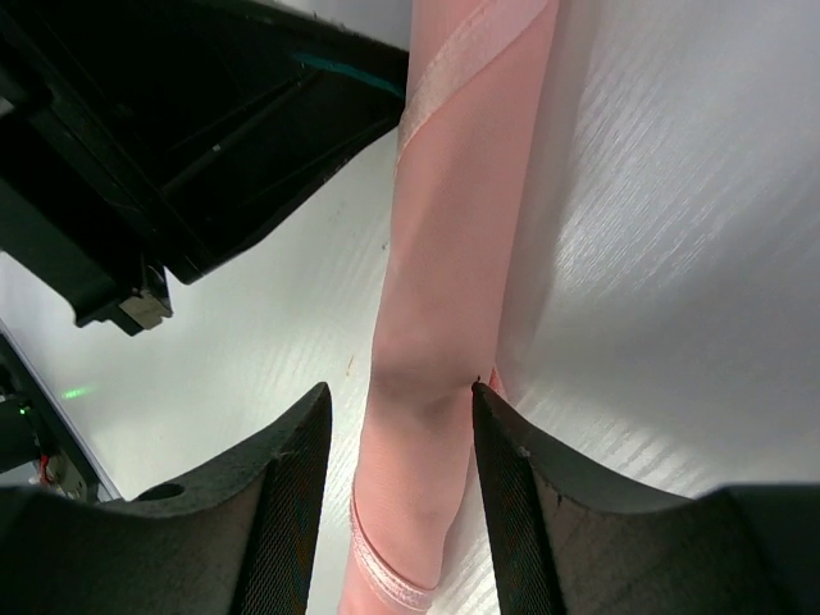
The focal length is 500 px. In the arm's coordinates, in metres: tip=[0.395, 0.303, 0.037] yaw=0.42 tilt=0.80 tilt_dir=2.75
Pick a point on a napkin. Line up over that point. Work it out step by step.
Napkin: at (442, 333)
Going straight down, the gripper lands at: (402, 377)
Gap right in the picture ≈ 0.011 m
Gap up in the picture ≈ 0.015 m
Picture right, in the arm's axes = (cos(yaw), sin(yaw)) = (cos(0.42), sin(0.42)) = (0.913, 0.408)
Picture up, in the arm's axes = (-sin(yaw), cos(yaw)) = (-0.408, 0.913)
Move = gap right * picture right + gap up * picture up = 0.011 * (0.913, 0.408) + 0.015 * (-0.408, 0.913) = (0.004, 0.018) m
Target = tip + move = (0.395, 0.303) + (0.004, 0.018) = (0.399, 0.321) m
Length of the move = sqrt(0.004^2 + 0.018^2) = 0.018 m
Lined up to begin with (within 0.02 m)? 0.018 < 0.02, so yes
